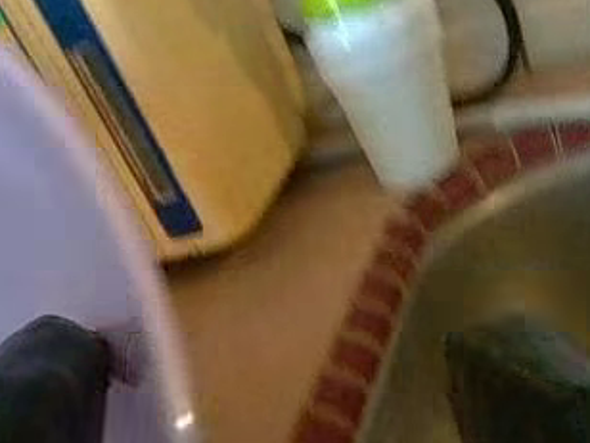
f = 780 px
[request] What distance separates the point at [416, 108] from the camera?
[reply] About 33.9 cm
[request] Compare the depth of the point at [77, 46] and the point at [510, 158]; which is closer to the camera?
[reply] The point at [77, 46]
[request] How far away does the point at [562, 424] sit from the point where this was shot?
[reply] About 7.1 cm
